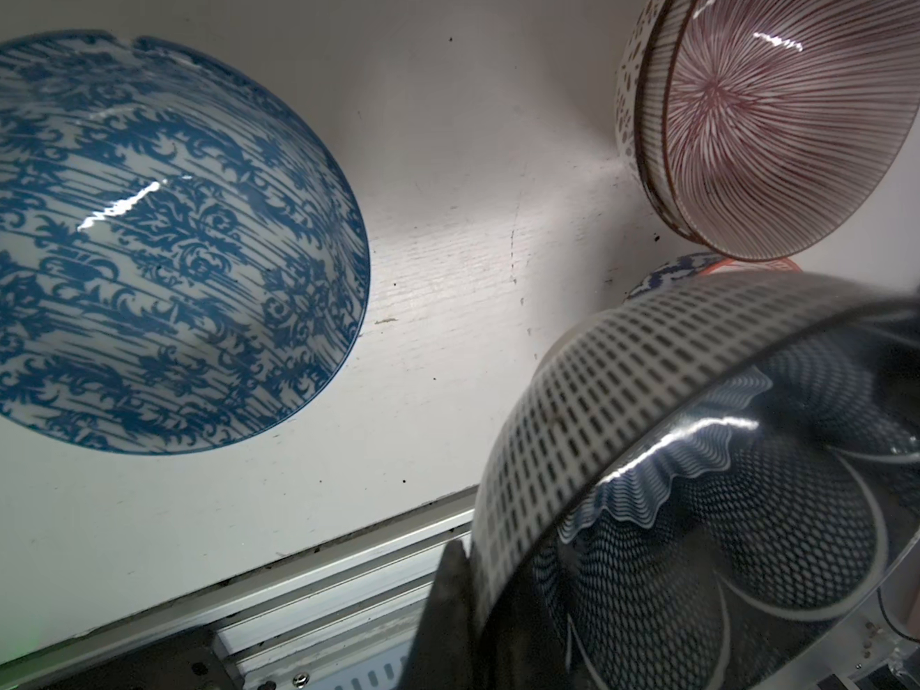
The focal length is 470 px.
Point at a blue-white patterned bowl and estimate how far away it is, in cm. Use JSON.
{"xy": [118, 238], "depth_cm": 16.7}
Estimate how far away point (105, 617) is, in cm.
23.6
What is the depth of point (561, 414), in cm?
7.3
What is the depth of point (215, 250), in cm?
18.1
